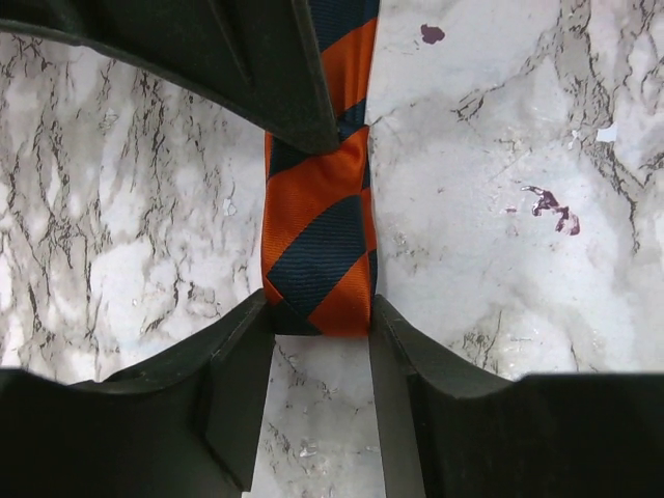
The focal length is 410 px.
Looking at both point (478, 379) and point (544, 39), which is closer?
point (478, 379)

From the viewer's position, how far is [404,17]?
6.36 inches

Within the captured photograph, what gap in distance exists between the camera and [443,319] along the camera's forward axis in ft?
0.503

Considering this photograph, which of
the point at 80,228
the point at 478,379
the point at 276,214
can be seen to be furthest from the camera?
the point at 80,228

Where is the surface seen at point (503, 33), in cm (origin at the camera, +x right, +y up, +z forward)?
(6.5, 8.5, 15.6)

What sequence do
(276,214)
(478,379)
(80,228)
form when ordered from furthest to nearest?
(80,228)
(276,214)
(478,379)

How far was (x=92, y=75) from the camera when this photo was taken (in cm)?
17.9

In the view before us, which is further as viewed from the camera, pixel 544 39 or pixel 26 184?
pixel 26 184

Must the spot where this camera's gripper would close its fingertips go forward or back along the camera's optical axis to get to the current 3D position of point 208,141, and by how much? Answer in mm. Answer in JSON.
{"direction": "forward", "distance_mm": 20}

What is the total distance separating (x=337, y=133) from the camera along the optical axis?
0.484ft

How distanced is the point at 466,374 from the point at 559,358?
0.302 ft

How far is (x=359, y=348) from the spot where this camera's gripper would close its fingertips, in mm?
25

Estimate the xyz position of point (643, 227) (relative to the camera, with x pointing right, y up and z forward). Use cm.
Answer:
(11.2, 0.9, 14.6)

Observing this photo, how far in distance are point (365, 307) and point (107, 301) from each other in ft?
0.370

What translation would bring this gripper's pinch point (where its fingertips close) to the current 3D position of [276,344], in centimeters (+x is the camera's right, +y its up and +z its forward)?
(-1.7, -1.7, 1.2)

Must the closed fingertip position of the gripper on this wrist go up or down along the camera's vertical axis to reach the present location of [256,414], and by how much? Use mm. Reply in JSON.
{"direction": "down", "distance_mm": 27}

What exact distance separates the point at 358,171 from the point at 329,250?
0.107 ft

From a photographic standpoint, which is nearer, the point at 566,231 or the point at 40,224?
the point at 566,231

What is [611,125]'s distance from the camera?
149 millimetres

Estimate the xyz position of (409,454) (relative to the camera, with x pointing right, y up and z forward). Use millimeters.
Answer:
(11, -31, 62)

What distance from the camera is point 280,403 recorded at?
0.160 m

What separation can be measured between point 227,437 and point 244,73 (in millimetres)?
98

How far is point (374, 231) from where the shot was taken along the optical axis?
15.6cm

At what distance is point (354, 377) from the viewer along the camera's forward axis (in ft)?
0.513

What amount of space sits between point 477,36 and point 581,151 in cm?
5.9

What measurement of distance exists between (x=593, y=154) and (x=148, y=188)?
0.177 m

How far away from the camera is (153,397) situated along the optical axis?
0.054 m
